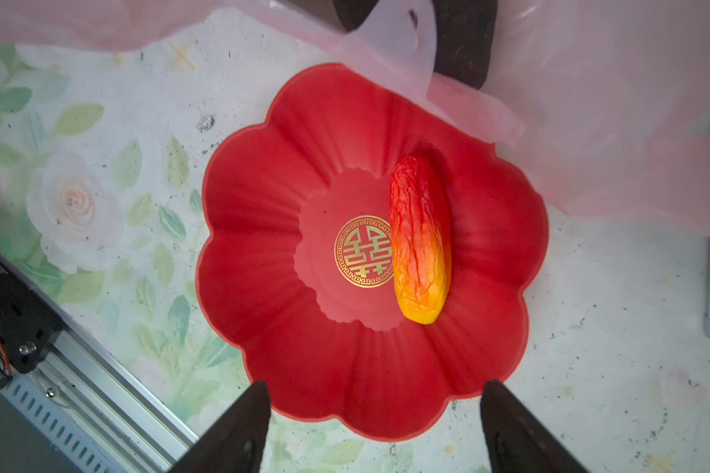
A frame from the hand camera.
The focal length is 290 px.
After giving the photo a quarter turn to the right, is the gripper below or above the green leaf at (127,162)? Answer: below
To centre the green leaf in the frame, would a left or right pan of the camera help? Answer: left
